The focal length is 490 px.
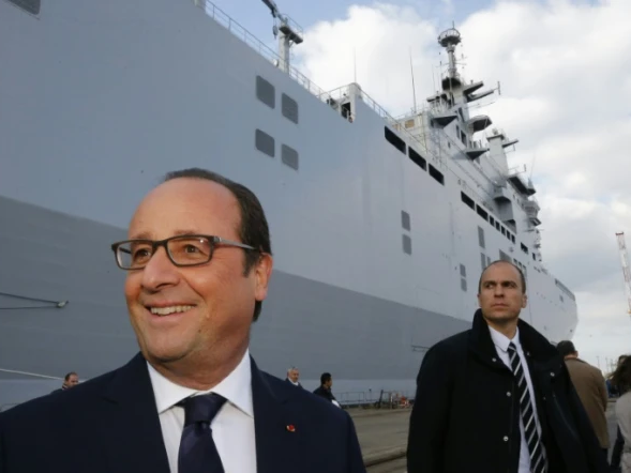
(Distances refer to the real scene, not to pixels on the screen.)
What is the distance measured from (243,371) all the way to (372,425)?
10483mm

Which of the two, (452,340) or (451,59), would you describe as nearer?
(452,340)

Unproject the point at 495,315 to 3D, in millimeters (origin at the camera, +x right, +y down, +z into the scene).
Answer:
(1024, 448, 2799)

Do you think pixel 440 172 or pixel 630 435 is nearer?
pixel 630 435

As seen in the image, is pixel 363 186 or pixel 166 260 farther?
pixel 363 186

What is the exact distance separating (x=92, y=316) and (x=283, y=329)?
4.36 m

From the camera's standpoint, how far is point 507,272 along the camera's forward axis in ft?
9.60

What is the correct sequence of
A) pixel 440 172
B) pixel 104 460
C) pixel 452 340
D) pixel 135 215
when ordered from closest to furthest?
pixel 104 460, pixel 135 215, pixel 452 340, pixel 440 172

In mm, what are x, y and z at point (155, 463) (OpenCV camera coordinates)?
(-358, 511, 1117)

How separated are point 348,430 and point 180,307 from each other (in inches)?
23.7

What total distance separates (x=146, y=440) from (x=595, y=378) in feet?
14.1

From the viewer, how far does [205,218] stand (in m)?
1.32

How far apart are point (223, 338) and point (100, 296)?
7.37 m

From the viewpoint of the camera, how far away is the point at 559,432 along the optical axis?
2.41 metres

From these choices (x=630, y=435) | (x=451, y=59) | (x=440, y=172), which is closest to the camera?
(x=630, y=435)

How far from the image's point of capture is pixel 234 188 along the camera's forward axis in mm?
1455

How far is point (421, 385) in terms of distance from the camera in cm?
277

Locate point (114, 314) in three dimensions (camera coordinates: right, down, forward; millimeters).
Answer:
(-3280, 1265, 8114)

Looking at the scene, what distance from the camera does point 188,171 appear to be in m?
1.46

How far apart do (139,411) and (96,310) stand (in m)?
7.38

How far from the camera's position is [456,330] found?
63.4ft

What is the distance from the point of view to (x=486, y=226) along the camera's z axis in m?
24.8

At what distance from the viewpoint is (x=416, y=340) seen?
16.6 m
